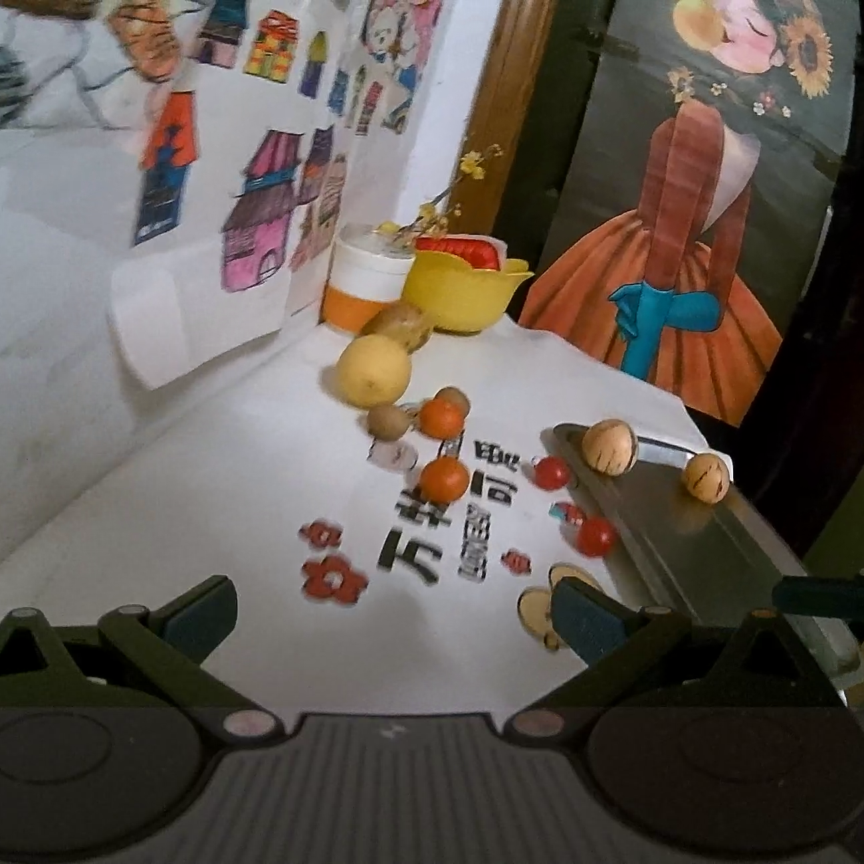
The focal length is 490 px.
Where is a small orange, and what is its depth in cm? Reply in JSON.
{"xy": [446, 478], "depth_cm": 28.6}
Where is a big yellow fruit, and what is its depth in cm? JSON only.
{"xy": [373, 370], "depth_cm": 34.6}
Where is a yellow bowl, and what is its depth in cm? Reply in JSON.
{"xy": [464, 298], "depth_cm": 53.8}
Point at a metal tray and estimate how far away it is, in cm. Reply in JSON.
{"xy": [716, 562], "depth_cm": 30.9}
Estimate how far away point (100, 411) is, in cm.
21.8
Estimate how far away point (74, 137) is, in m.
0.130
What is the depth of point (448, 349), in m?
0.546
